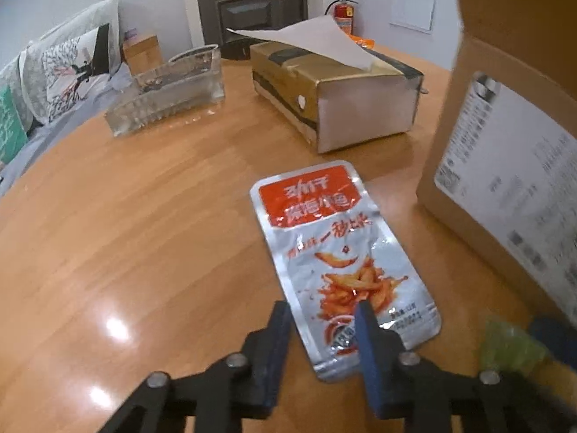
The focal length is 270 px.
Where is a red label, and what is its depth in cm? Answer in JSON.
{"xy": [310, 197], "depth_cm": 16.1}
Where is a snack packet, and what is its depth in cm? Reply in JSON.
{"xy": [336, 254], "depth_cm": 13.7}
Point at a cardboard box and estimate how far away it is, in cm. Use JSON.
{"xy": [522, 101], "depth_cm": 7.5}
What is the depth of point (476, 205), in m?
0.125
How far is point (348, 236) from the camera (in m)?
0.144
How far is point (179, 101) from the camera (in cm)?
24.2
